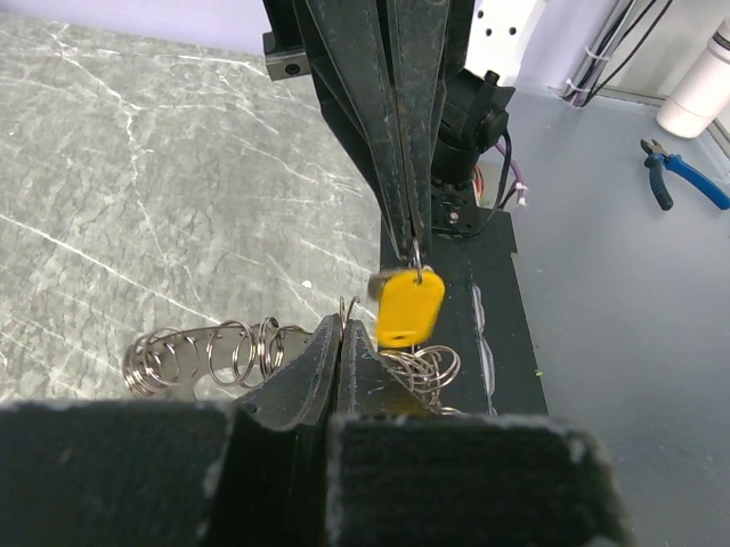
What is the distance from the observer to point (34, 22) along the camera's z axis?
64.8 centimetres

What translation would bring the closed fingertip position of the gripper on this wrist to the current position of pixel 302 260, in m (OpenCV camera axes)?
(-0.056, -0.034, 0.311)

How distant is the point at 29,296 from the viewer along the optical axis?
0.39 metres

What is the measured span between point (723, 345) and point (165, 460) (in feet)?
1.97

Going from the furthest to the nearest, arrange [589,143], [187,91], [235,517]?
1. [589,143]
2. [187,91]
3. [235,517]

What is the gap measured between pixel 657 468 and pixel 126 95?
0.72 metres

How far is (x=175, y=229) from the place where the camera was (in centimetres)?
46.0

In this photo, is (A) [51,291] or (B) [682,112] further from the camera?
(B) [682,112]

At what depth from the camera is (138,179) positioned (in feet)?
1.62

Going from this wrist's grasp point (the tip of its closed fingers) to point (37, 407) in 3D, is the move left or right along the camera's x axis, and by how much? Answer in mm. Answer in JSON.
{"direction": "left", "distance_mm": 20}

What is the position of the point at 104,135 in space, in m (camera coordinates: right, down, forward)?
(-0.309, -0.169, 0.528)

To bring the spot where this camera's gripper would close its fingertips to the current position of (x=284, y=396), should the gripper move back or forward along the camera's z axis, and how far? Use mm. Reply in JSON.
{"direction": "back", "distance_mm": 66}

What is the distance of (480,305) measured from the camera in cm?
45.5

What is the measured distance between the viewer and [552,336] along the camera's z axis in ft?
1.47

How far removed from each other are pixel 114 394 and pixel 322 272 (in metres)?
0.21

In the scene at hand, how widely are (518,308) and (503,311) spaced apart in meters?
0.02

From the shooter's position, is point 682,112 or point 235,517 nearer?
point 235,517

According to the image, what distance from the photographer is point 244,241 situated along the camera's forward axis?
46.4cm

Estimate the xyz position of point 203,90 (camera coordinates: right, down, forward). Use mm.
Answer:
(-221, -257, 612)

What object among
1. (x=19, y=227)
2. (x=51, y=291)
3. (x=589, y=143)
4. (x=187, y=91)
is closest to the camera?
(x=51, y=291)

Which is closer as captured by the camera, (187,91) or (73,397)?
(73,397)

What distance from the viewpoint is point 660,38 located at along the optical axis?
0.77 m

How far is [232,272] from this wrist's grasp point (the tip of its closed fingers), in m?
0.31

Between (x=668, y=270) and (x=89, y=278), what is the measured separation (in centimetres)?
63.4

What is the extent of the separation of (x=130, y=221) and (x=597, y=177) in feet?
1.97

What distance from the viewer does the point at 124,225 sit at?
45.4cm

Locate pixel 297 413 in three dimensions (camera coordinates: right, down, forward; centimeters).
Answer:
(-1.1, 2.3, 7.4)
